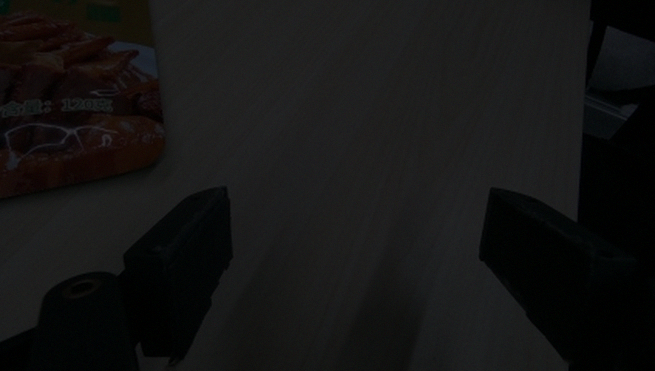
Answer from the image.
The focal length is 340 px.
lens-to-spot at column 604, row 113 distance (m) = 1.145
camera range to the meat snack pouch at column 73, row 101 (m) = 0.137
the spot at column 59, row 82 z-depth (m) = 0.141
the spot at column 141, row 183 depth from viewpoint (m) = 0.134
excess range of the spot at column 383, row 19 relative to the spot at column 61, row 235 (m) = 0.087
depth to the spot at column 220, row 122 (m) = 0.153
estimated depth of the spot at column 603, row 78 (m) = 1.243
